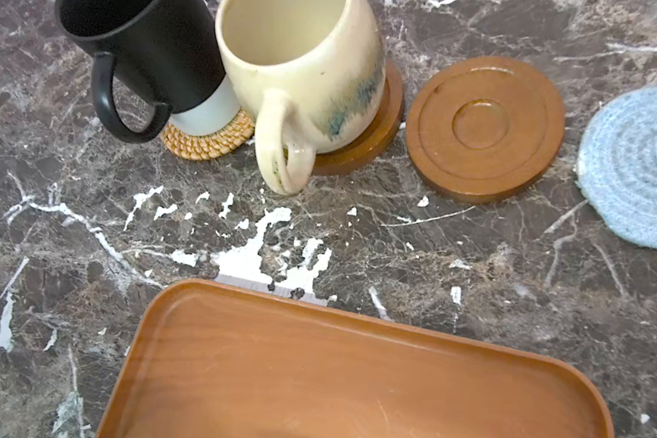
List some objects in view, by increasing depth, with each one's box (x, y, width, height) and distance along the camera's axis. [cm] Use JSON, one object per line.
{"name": "brown wooden coaster", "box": [406, 57, 159, 146], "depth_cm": 29.1}
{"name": "brown wooden coaster", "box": [312, 60, 92, 115], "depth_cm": 30.3}
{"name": "brown wooden coaster", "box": [161, 109, 93, 51], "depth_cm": 33.8}

